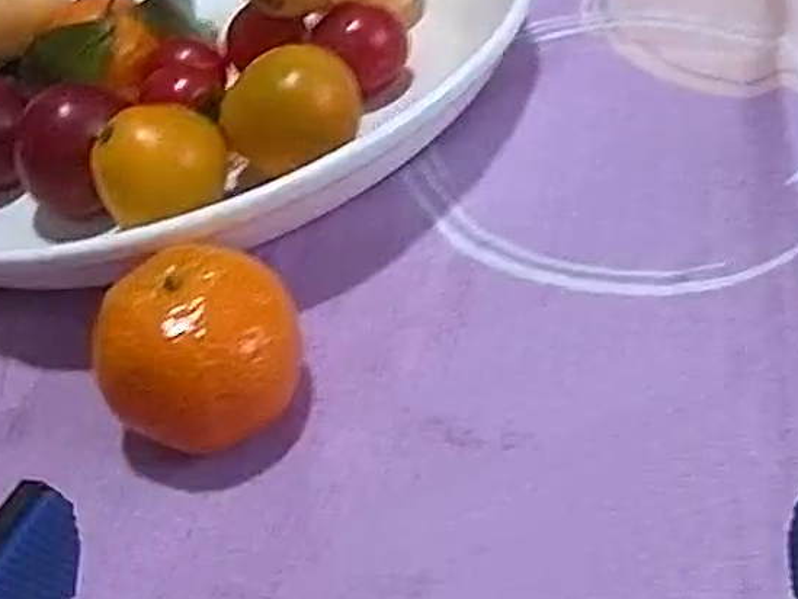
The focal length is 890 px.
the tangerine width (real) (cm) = 5
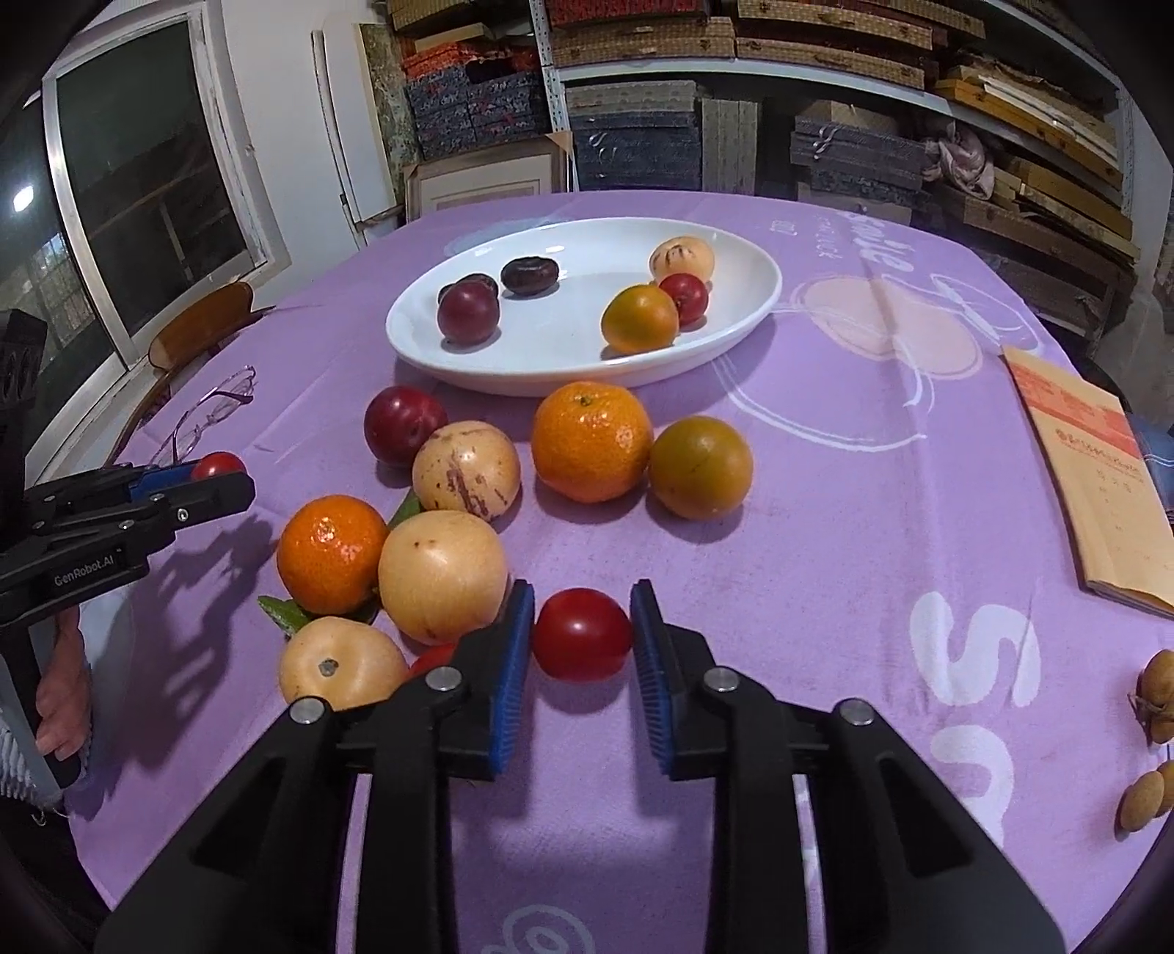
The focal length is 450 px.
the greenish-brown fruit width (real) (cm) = 4
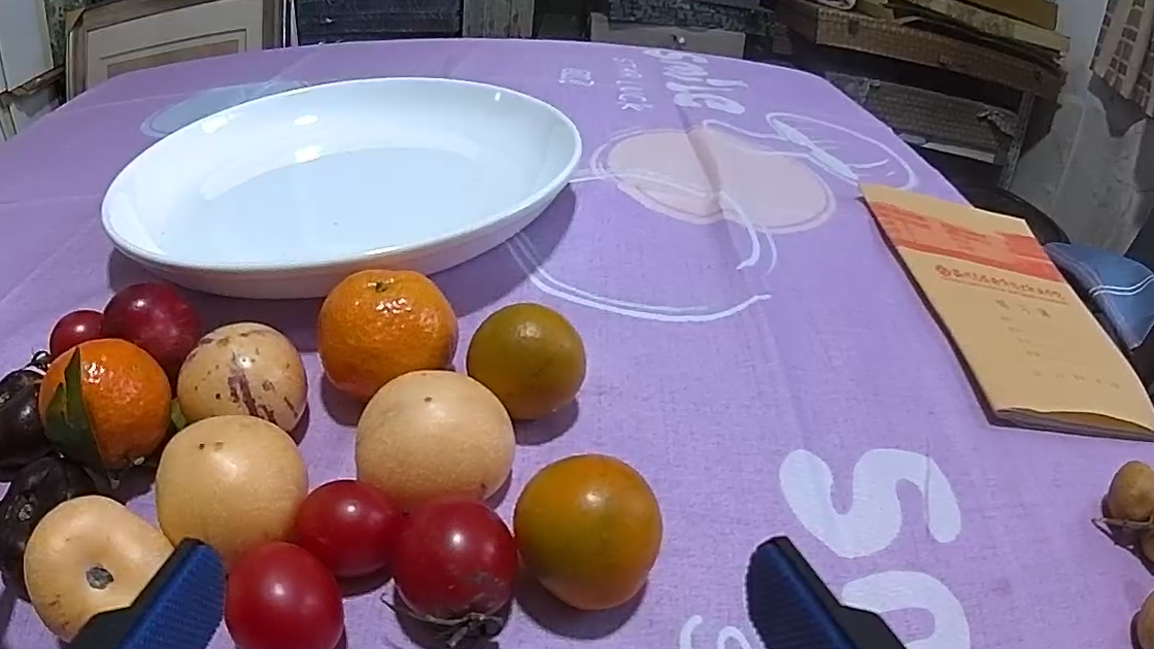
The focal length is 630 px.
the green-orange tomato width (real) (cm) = 4
